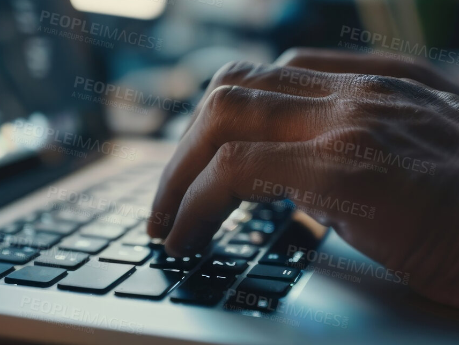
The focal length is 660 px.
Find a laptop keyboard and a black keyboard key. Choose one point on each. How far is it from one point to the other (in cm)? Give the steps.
Laptop keyboard: pixel (129, 255), depth ≈ 22.5 cm
Black keyboard key: pixel (95, 277), depth ≈ 20.7 cm
Difference across the image ≈ 0.8 cm
Depth difference = 22.5 − 20.7 = 1.8 cm
Distance = √(difference across the image² + depth difference²) = √(0.8² + 1.8²) = 2.0 cm
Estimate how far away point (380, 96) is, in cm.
24.2
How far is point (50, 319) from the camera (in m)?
0.184
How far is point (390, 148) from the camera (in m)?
0.218
